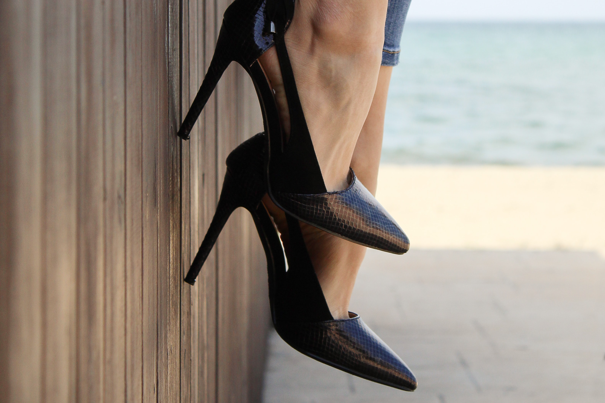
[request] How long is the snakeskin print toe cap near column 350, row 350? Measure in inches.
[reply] 4.3in
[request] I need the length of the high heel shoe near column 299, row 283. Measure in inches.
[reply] 8.6in
